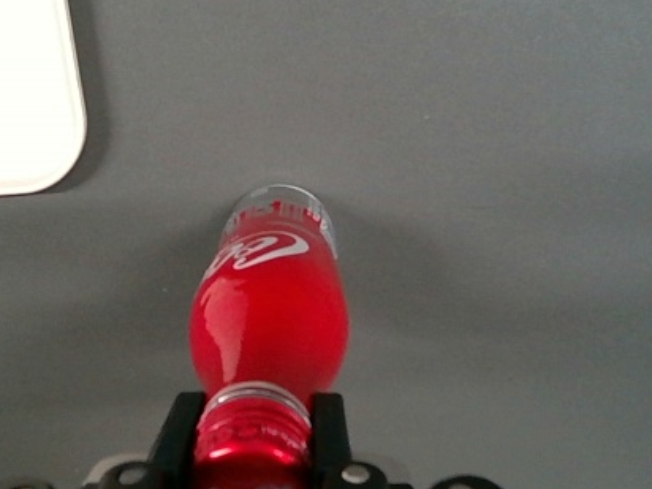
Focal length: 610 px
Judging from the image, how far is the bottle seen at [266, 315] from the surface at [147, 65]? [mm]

Best guess: 155mm.

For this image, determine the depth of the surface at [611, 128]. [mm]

Maybe 287mm.

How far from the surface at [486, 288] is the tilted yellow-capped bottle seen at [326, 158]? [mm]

This photo doesn't show any tilted yellow-capped bottle.

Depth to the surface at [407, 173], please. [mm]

Depth: 289mm.

